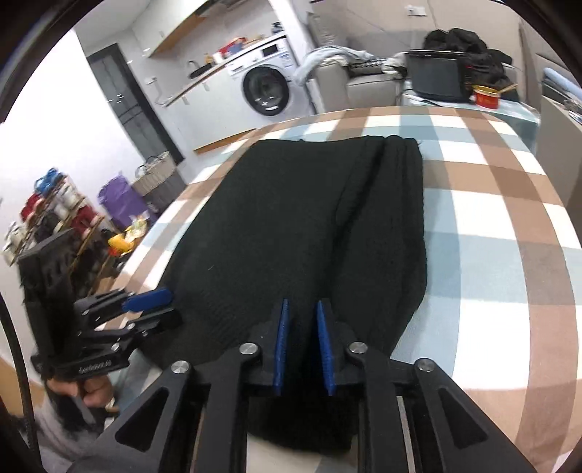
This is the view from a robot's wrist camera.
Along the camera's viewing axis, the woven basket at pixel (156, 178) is 1.188 m out.
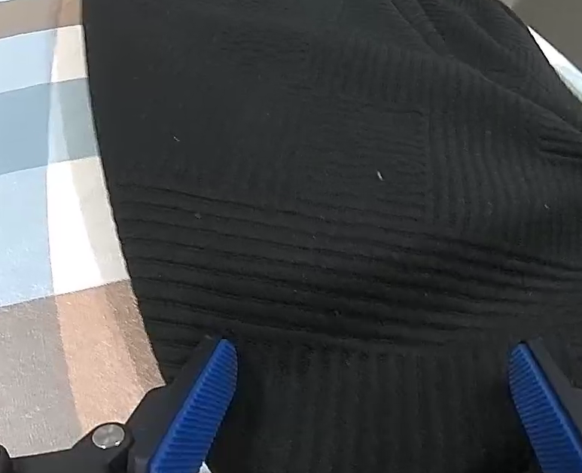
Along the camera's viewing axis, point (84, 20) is 0.218 m out.
